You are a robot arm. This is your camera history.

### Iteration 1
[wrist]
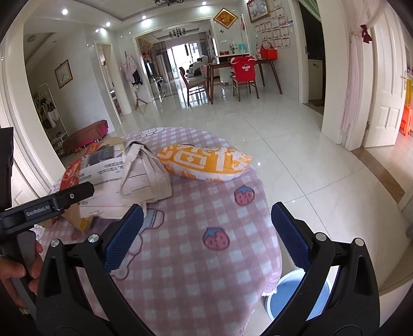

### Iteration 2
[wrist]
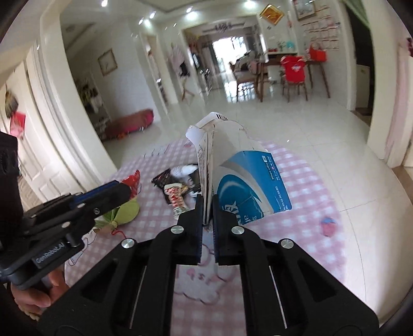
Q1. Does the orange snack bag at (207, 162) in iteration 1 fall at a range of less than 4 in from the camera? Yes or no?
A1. No

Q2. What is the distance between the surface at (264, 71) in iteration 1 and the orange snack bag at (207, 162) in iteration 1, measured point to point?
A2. 144.1 in

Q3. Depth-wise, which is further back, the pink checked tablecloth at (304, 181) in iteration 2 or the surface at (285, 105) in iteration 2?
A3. The surface at (285, 105) in iteration 2

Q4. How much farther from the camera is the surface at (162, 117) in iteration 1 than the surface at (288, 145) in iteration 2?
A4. 51.3 in

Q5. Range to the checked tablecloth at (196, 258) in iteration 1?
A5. 5.1 in

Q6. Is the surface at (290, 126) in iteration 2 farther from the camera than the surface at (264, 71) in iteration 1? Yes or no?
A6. No

